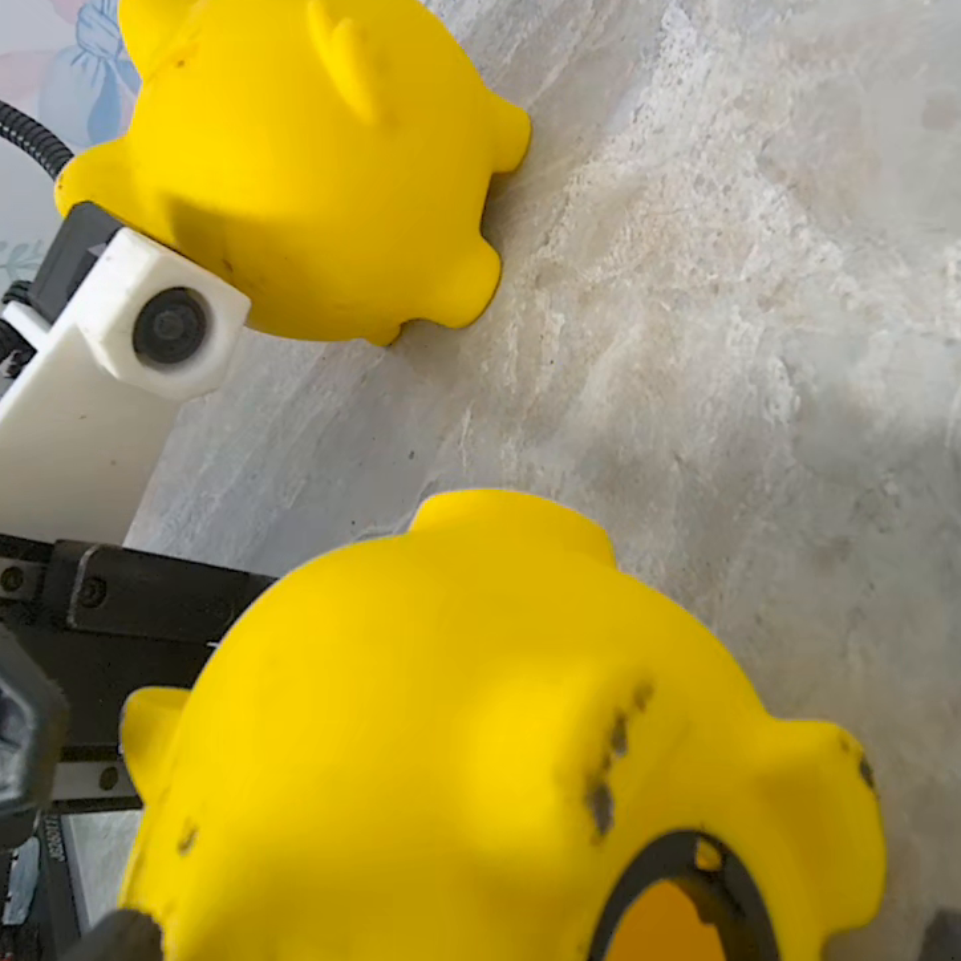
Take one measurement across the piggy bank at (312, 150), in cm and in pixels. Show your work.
True span ~ 9.4 cm
Edge pixels: (140, 91), (481, 208)
Span in the image = sqrt((481 - 140)**2 + (208 - 91)**2) = 361 px
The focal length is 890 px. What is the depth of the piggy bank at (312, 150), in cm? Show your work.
Depth = focal length * true span / span in the image = 890 * 9.4 / 361 = 23.2 cm
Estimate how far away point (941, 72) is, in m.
0.181
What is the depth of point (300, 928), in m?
0.090
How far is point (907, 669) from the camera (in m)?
0.152
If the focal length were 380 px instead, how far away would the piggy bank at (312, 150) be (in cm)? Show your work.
Depth = focal length * true span / span in the image = 380 * 9.4 / 361 = 9.9 cm
